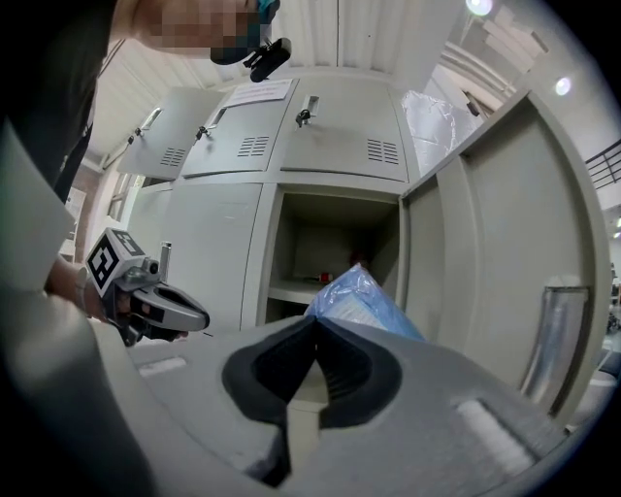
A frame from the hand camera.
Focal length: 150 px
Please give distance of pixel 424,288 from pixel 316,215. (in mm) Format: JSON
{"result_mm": 371}

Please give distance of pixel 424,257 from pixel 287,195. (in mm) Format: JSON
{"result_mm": 287}

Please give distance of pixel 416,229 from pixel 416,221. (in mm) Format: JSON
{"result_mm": 13}

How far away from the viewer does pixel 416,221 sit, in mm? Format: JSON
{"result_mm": 213}

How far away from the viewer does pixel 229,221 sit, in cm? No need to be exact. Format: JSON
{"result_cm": 26}

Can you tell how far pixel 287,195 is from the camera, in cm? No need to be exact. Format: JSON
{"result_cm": 31}

